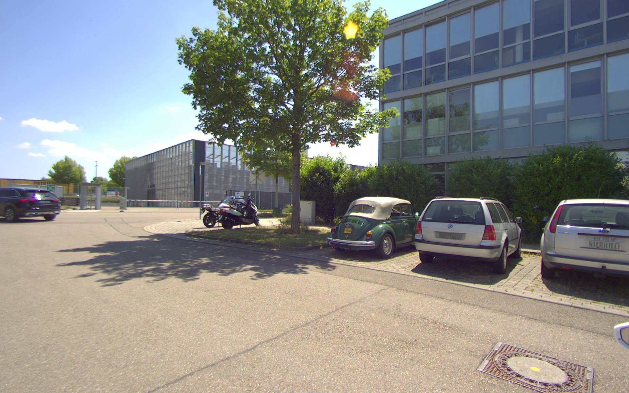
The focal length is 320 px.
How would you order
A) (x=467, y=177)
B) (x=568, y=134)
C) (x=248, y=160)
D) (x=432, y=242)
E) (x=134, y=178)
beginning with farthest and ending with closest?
(x=134, y=178) → (x=248, y=160) → (x=568, y=134) → (x=467, y=177) → (x=432, y=242)

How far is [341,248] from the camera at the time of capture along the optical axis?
8.57 meters

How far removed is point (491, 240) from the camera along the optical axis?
600 cm

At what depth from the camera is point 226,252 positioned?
25.9 feet

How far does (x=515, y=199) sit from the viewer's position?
11.2 m

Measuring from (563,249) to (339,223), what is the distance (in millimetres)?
4455

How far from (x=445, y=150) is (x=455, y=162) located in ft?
10.9

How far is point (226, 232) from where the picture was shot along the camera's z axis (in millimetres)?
10130

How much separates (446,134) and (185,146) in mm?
38202

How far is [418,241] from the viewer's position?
667 centimetres

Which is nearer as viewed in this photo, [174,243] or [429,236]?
[429,236]

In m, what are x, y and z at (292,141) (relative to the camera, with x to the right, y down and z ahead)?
(-0.89, -1.98, 11.66)

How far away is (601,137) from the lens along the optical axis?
12561 mm

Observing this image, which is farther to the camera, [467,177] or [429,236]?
[467,177]

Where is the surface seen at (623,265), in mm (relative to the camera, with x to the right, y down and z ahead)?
(4721, 990, 4970)

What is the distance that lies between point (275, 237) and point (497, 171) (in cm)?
860

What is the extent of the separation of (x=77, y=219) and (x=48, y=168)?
71.3 meters

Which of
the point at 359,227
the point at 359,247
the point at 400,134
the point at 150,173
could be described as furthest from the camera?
the point at 150,173

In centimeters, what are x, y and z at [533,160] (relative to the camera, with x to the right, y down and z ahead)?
(727, -125, 1083)

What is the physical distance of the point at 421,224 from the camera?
6733mm

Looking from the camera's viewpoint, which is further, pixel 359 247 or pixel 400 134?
pixel 400 134

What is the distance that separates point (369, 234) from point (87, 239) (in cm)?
790

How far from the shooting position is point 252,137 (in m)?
13.4
